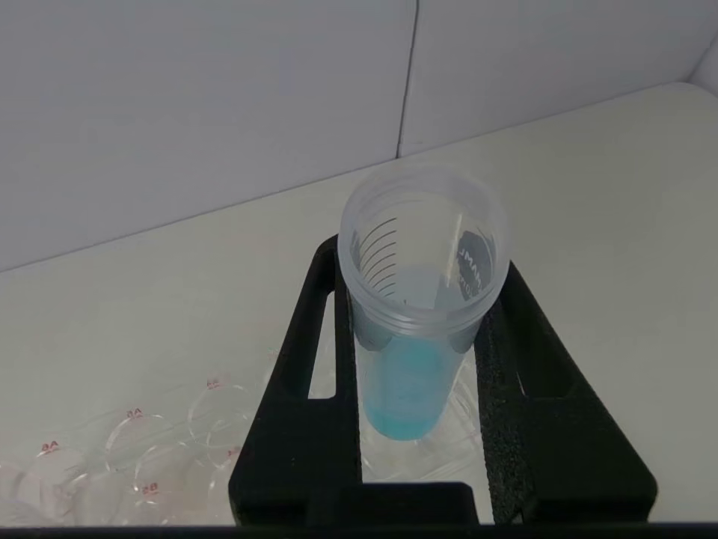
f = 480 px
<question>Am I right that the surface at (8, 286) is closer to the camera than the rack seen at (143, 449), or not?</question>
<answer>Nope</answer>
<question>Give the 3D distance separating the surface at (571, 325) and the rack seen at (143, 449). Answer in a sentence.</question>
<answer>That's roughly 12.1 inches.</answer>
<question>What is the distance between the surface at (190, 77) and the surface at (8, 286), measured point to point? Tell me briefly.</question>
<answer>Best guess: 8.1 inches.</answer>
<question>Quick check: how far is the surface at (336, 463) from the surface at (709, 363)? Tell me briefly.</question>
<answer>Roughly 15.2 inches in a straight line.</answer>
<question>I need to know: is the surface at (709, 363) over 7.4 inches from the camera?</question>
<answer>Yep</answer>
